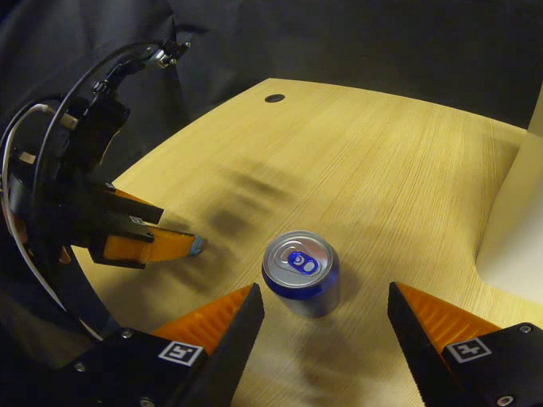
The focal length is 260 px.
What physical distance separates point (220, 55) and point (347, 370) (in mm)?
782

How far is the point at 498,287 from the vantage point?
0.607ft

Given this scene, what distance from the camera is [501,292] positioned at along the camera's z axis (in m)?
0.183

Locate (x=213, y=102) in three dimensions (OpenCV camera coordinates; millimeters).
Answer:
(-185, -331, 701)

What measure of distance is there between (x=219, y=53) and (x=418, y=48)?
1.665 feet

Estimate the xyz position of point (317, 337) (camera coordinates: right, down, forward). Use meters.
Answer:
(0.038, 0.153, 0.222)

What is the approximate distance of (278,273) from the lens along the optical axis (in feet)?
0.583

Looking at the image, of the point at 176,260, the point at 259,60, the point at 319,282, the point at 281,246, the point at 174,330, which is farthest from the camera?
the point at 259,60

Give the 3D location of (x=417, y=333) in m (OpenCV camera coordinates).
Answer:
(0.060, 0.068, 0.087)

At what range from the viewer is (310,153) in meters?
0.420

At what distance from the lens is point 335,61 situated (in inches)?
19.98

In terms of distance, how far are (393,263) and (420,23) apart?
1.548ft

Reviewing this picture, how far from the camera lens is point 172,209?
1.311 ft

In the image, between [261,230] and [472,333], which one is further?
[261,230]

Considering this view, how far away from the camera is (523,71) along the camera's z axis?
227 millimetres

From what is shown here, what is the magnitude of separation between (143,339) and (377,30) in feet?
1.949

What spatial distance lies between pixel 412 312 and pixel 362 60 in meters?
0.571

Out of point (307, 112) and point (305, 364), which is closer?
point (305, 364)

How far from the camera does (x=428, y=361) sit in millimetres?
70

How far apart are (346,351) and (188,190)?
13.94 inches

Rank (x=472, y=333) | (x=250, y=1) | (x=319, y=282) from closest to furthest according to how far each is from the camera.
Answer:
(x=472, y=333)
(x=319, y=282)
(x=250, y=1)

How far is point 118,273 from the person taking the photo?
0.332m
